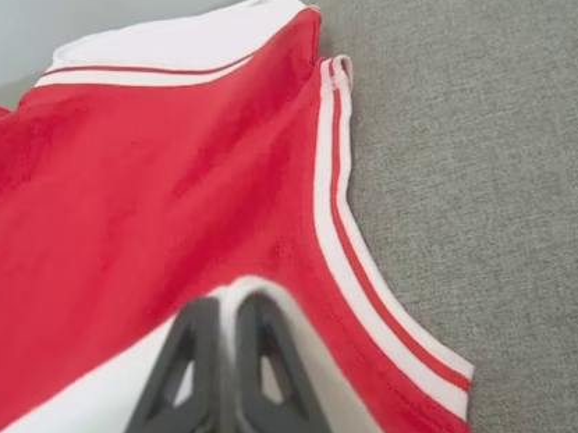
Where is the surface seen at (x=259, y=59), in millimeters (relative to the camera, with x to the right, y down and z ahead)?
(-12, -65, 284)

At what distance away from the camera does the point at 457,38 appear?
0.937ft

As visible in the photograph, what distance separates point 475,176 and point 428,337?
6.3cm

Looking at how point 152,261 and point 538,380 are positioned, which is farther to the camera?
point 152,261

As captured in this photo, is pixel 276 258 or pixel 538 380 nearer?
pixel 538 380

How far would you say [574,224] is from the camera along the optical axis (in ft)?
0.691

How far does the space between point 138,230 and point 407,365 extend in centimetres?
11.2

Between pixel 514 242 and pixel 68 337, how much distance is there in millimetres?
150

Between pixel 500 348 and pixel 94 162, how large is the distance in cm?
18.3

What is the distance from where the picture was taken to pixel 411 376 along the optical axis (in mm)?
194

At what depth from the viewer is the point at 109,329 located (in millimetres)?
225

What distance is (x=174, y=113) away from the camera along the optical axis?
0.950 feet

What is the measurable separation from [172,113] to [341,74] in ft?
0.240

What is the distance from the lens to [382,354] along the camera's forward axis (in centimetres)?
20.1

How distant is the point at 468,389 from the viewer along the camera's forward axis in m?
0.191

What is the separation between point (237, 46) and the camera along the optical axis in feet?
0.992

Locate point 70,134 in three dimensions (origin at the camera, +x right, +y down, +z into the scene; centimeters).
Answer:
(-9.9, -3.7, 30.8)

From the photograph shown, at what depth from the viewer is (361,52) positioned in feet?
0.995

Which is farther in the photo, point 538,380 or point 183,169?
point 183,169

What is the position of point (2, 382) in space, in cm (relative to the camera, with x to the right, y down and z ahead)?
(-10.2, 5.9, 23.6)

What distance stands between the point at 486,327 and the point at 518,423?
0.096ft
